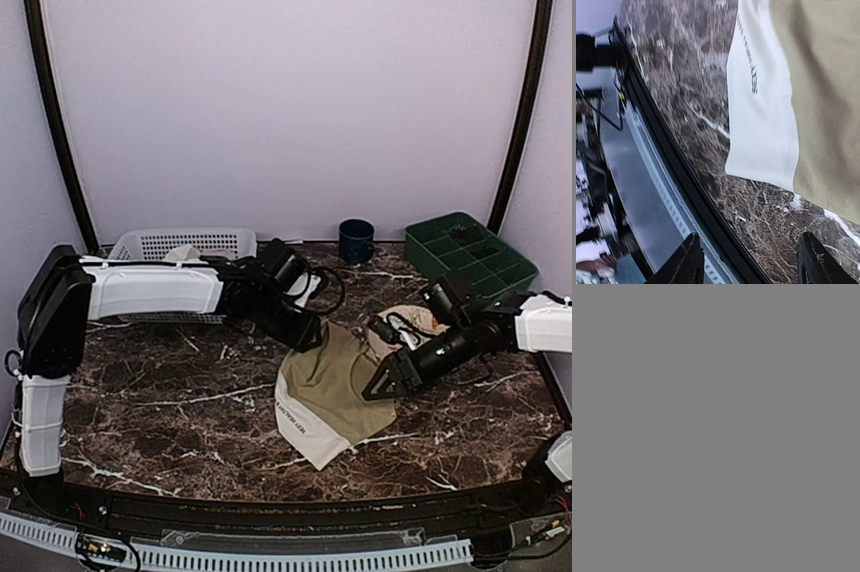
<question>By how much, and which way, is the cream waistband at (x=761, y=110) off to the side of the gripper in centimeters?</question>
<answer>right: 0.9 cm</answer>
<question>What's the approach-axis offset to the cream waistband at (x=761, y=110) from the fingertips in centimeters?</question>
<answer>9.6 cm</answer>
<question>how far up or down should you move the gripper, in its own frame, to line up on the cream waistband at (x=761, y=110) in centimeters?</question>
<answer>up: 4.3 cm</answer>
